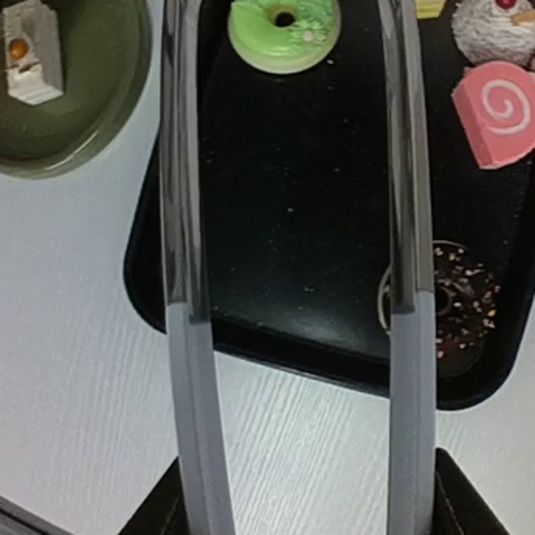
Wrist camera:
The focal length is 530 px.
Which of left or right would make the claim 'the pink swirl roll at 504,104 isn't on the gripper's ___' a lie, judging by the camera view?
right
Which way, rightward or leftward in the camera's view, must the green doughnut at 284,24 be slid to knock into the pink swirl roll at 504,104?
rightward
Would the chocolate doughnut at 467,287 have a bigger row number than the pink swirl roll at 504,104 in an image array where row 0 is the top?
yes
If a finger tracing straight across the picture must touch the chocolate doughnut at 467,287 before the green doughnut at 284,24, does it start from the left or right?
right
If someone viewed this photo upside down, would the green doughnut at 284,24 look higher than the chocolate doughnut at 467,287 to them?
no
